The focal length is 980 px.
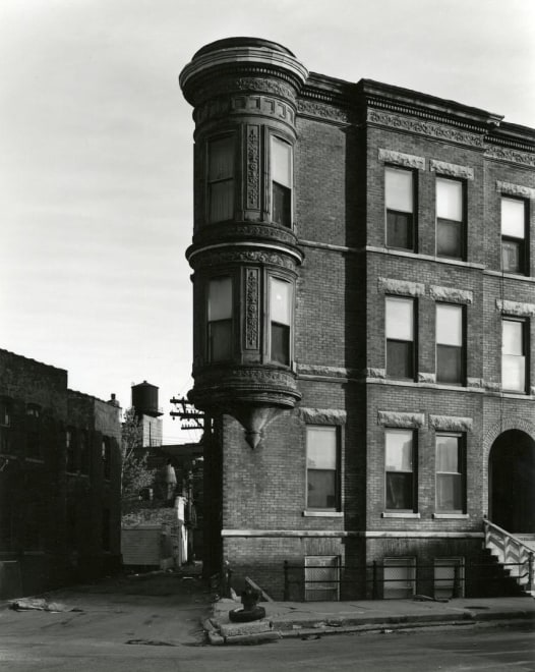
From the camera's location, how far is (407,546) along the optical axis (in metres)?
24.9

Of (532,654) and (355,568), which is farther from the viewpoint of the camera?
(355,568)

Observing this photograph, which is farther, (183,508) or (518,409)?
(183,508)

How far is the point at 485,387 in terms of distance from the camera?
26875 mm

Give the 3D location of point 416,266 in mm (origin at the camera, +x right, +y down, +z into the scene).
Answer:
(3963, -1853, 26000)

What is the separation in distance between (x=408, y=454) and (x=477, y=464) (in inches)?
82.7

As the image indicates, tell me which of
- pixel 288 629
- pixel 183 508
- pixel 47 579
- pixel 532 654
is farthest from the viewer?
pixel 183 508

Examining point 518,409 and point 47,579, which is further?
point 47,579

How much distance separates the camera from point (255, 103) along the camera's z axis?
2377 cm

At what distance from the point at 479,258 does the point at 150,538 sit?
119ft

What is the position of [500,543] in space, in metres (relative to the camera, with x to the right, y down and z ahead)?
(6.14, 5.45, 25.73)

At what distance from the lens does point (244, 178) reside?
77.3 ft

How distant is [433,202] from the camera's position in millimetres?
26453

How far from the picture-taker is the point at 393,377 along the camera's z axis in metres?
25.5

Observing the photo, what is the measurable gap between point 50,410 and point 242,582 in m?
15.8

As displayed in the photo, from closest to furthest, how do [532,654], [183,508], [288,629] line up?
[532,654] → [288,629] → [183,508]

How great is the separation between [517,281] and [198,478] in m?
53.8

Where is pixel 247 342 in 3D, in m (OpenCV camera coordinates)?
(-0.47, 0.16, 23.20)

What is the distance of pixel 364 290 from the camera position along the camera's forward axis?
25.4 meters

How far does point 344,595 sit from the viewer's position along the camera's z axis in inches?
952

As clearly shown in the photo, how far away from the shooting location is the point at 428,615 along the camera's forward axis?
1984 cm

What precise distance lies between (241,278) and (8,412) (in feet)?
43.8

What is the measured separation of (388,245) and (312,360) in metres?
3.82
